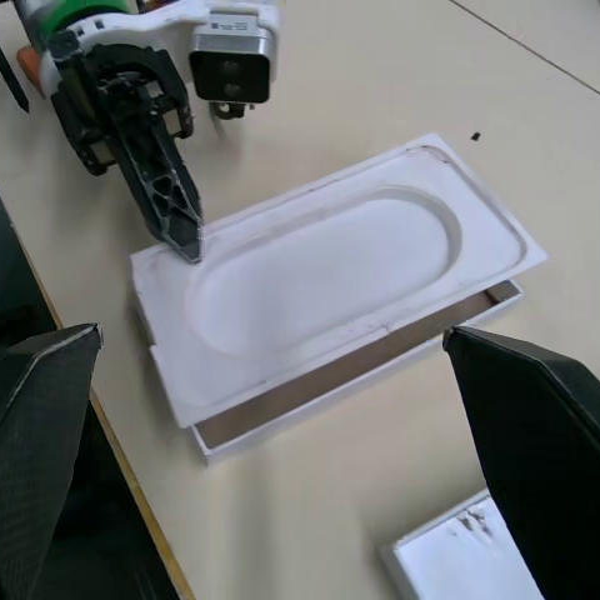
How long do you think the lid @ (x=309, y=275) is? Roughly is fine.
17 cm.
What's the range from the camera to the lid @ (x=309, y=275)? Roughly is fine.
23 cm.
